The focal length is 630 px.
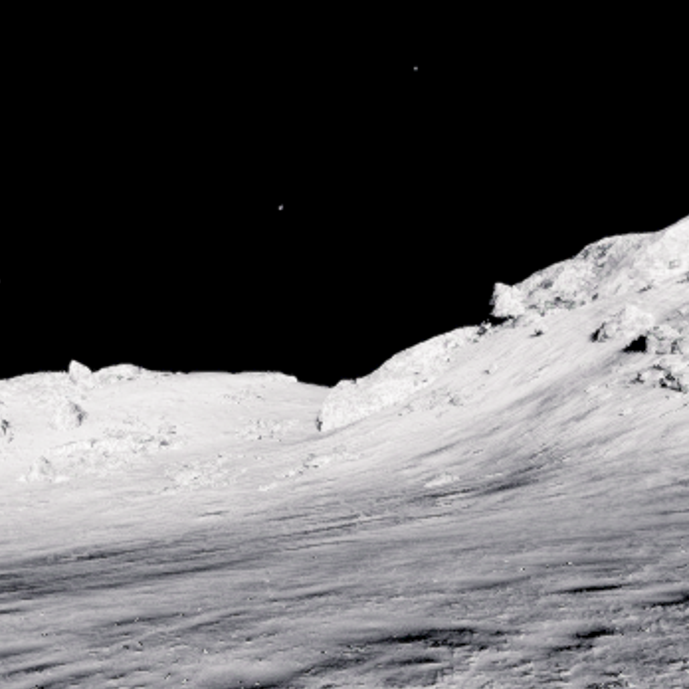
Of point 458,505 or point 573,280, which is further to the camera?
point 573,280

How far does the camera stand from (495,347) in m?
50.1

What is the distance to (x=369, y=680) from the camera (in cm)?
467

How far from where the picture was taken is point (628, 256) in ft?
161

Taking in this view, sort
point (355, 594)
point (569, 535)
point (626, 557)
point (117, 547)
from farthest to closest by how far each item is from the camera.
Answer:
point (117, 547), point (569, 535), point (626, 557), point (355, 594)

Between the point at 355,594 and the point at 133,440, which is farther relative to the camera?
the point at 133,440

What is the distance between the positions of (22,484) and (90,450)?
19.7 feet

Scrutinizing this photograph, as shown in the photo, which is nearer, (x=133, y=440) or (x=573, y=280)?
(x=133, y=440)

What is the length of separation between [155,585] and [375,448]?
27.4 m

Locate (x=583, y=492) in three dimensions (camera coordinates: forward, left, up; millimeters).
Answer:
(19780, -6614, -4265)

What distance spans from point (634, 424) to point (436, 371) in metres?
25.5

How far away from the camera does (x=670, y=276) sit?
149ft

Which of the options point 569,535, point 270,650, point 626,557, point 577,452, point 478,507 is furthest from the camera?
point 577,452

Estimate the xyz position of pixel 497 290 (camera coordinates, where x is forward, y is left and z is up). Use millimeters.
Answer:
(55585, -12148, 4469)

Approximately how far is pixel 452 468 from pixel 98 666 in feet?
83.8

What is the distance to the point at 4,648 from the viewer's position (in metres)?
7.44

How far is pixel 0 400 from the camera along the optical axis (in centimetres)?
5943

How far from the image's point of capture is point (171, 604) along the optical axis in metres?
9.01

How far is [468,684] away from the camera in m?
4.41

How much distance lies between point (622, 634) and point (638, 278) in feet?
150

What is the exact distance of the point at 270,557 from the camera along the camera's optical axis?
14.5 meters

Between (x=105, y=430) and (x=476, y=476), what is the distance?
112 feet

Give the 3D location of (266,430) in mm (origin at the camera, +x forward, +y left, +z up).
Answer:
(49599, 6470, -6857)
